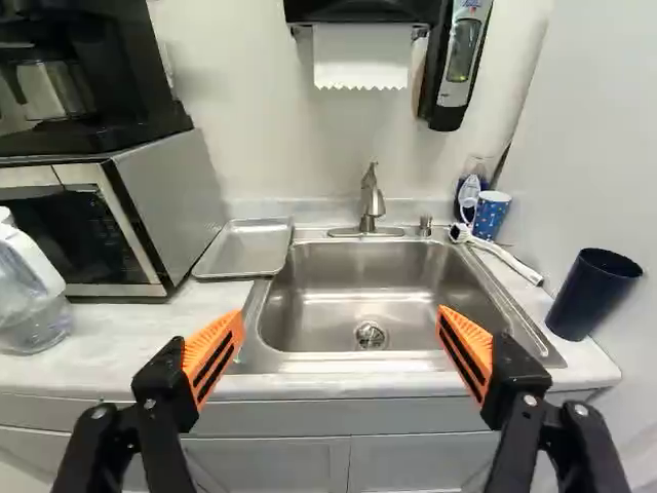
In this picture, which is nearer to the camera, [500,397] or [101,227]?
[500,397]

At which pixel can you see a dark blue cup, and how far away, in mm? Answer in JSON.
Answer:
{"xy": [592, 295], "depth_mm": 412}

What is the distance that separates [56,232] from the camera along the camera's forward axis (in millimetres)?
455

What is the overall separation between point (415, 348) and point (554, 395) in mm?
322

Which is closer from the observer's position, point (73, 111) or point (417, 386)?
point (417, 386)

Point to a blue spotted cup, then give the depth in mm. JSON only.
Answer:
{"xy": [491, 217], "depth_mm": 724}

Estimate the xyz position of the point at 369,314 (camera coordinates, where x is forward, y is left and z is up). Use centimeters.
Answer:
(81.0, -10.2, -19.3)

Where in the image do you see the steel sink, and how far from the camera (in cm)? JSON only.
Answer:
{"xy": [308, 326], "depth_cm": 77.3}

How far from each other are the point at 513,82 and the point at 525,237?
439 mm

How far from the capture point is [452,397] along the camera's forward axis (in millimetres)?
432

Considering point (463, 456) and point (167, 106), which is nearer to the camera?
point (167, 106)

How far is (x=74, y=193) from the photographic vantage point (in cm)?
41.1

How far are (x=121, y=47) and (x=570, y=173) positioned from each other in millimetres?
929

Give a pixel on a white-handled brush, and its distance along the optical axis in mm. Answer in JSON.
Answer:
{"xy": [503, 257], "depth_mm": 685}

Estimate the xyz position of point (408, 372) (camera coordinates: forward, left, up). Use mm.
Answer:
(428, -122, -203)

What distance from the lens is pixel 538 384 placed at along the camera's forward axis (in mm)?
108

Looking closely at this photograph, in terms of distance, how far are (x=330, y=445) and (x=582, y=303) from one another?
0.578m

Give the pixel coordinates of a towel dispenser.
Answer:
(359,12)

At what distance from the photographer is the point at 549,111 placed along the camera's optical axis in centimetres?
58.0

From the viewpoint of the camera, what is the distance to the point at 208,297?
58.5cm

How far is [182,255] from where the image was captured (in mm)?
595

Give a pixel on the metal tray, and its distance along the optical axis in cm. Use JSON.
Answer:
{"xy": [246, 250], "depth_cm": 76.7}

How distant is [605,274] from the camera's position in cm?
38.4
